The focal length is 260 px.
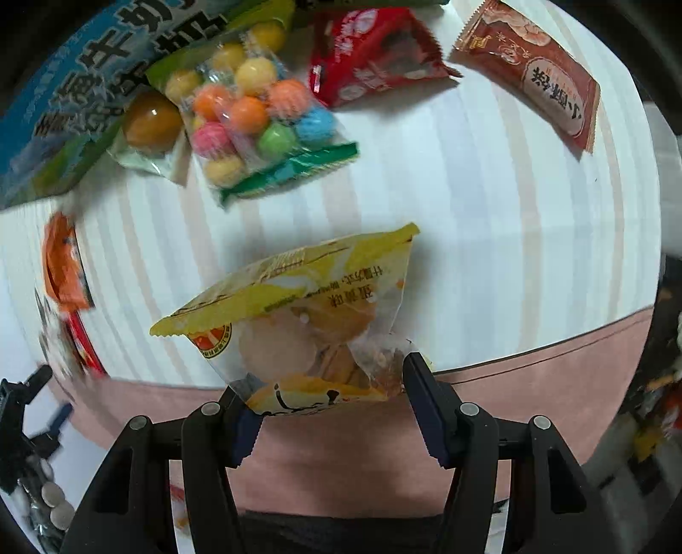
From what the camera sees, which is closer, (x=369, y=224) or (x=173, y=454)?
(x=173, y=454)

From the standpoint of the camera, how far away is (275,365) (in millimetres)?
72

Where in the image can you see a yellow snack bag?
(307, 324)

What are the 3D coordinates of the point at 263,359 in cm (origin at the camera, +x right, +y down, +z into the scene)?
(-2.2, 2.0, 7.1)

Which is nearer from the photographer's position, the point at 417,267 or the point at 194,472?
the point at 194,472

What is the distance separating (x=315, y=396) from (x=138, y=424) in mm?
61

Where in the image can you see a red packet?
(367, 56)

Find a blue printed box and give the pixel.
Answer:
[73,102]

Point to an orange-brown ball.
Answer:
[149, 128]

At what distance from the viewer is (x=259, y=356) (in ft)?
0.230

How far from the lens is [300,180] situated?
5.01 inches

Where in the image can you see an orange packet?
(64, 269)

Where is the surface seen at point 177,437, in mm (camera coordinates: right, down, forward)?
(-50, 46, 60)

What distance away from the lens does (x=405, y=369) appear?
3.96 inches

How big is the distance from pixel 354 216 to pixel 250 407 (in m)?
0.100

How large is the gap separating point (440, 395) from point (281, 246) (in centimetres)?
10.7

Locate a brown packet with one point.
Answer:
(537,73)

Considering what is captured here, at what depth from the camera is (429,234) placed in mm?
129

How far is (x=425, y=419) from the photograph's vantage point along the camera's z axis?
0.079 m

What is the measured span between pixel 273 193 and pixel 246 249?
1.38 inches

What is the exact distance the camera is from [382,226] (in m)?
0.131

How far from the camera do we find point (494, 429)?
0.192ft

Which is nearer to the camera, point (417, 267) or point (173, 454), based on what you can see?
point (173, 454)
